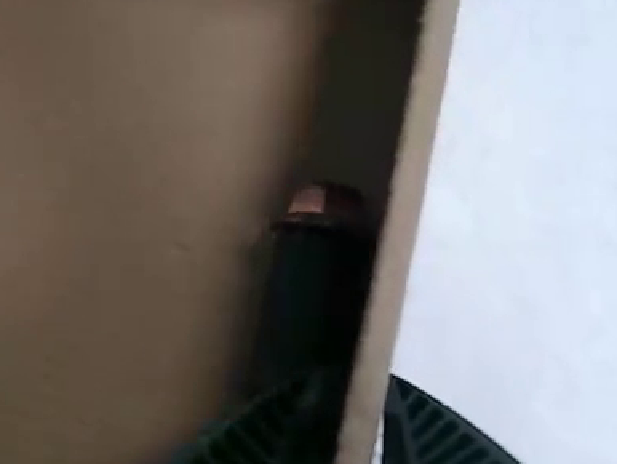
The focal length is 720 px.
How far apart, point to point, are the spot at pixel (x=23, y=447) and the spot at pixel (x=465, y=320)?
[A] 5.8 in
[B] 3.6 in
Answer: [B]
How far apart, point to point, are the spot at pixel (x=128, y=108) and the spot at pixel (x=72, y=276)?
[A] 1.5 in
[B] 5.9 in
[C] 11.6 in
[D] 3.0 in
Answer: [A]
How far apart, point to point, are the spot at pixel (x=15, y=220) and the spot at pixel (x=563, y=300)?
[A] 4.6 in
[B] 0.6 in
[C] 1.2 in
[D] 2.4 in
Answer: [A]
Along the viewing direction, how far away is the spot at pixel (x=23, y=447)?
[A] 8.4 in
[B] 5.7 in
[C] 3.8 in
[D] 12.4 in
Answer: [B]
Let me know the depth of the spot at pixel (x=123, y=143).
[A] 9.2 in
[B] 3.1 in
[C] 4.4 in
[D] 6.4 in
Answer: [D]
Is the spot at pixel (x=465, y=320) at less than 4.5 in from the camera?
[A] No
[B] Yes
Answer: [A]
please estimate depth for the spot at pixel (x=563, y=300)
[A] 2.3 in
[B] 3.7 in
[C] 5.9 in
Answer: [C]
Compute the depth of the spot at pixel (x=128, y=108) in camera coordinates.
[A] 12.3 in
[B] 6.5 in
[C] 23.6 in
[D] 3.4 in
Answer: [B]
